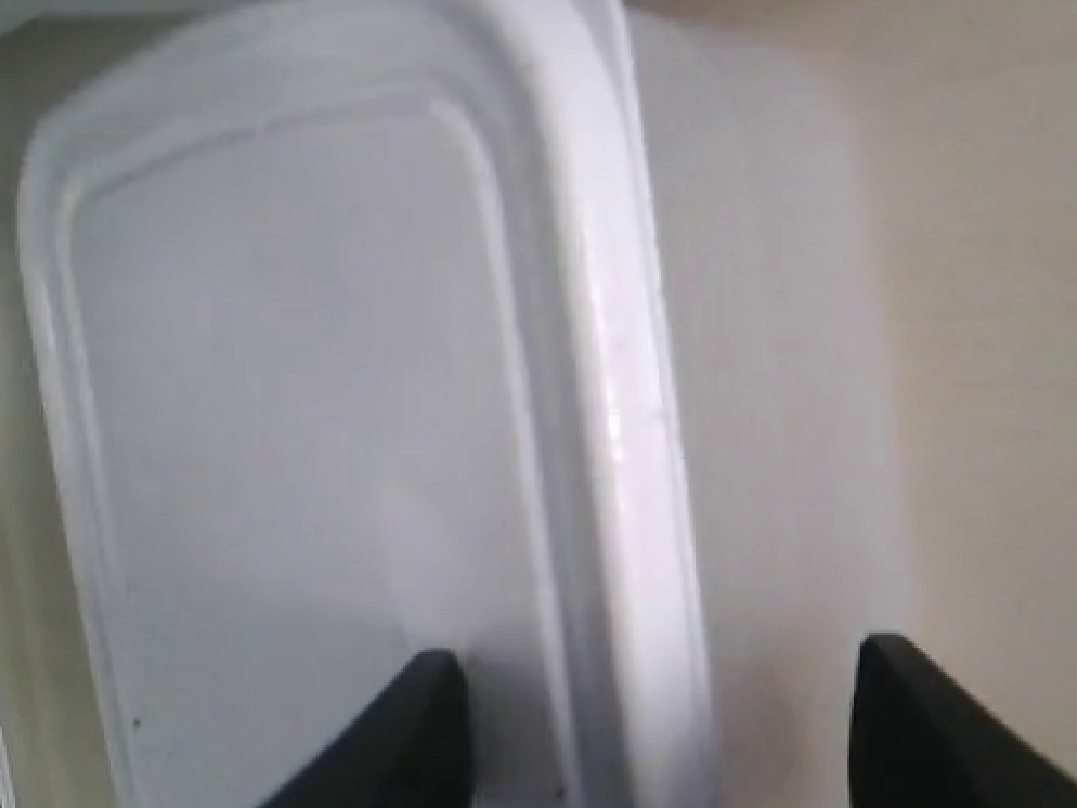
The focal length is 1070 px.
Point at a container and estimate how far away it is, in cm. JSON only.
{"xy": [456, 317], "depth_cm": 11.2}
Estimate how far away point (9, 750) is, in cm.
41.0
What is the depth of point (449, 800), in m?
0.119
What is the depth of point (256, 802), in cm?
8.2
